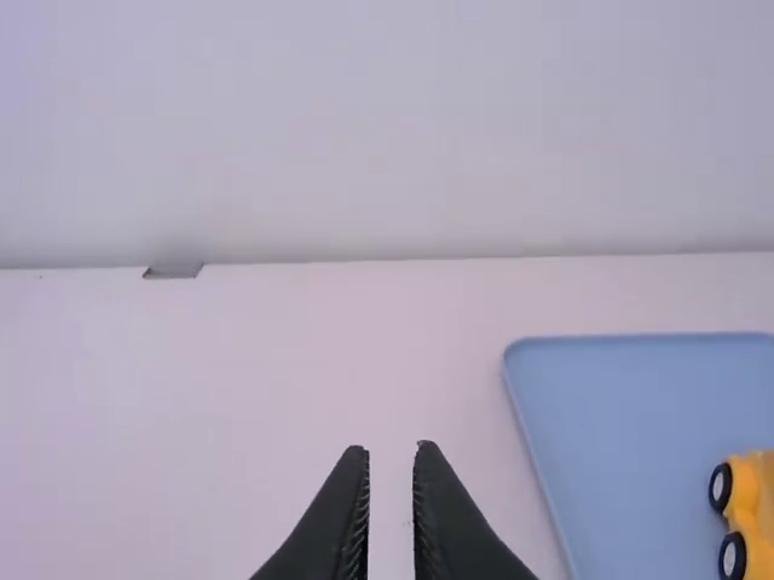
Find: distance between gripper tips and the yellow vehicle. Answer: 266 mm
